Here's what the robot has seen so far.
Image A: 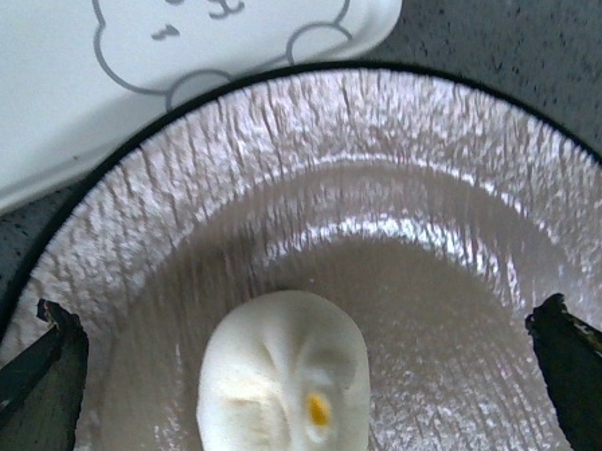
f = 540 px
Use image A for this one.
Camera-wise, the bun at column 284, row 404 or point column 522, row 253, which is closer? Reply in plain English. The bun at column 284, row 404, by the look of it.
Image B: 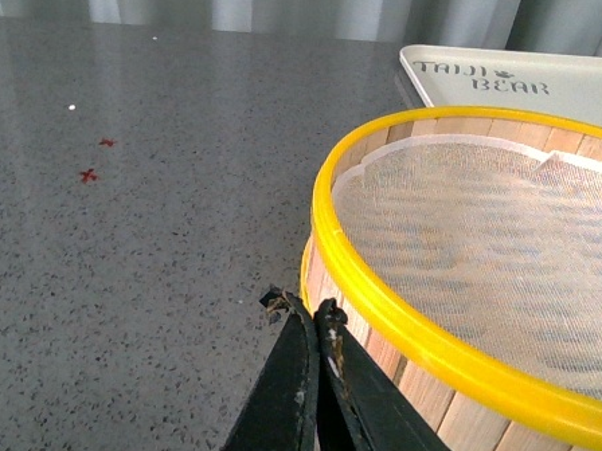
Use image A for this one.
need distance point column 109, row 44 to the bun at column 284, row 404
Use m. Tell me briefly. approx 0.152 meters
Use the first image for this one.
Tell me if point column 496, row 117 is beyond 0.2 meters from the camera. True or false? False.
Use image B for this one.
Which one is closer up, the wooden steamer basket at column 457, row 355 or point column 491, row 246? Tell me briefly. Should be the wooden steamer basket at column 457, row 355.
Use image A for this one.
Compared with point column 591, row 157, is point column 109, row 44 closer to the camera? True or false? False.
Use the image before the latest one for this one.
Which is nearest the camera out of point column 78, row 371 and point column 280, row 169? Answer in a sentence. Point column 78, row 371 is closer to the camera.
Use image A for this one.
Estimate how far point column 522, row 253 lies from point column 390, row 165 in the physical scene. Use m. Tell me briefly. roughly 0.053 meters
